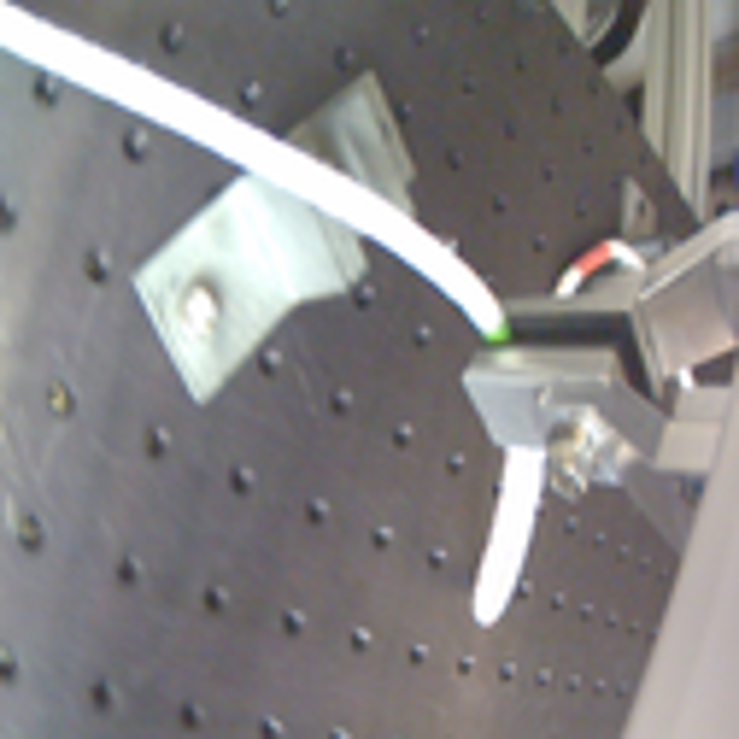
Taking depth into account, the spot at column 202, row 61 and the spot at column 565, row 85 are 6.6 in apart.
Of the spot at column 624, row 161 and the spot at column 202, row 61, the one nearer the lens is the spot at column 202, row 61.
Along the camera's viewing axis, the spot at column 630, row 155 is 11.2 in out.
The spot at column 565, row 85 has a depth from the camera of 9.9 in.
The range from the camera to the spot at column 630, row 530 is 11.0 in.
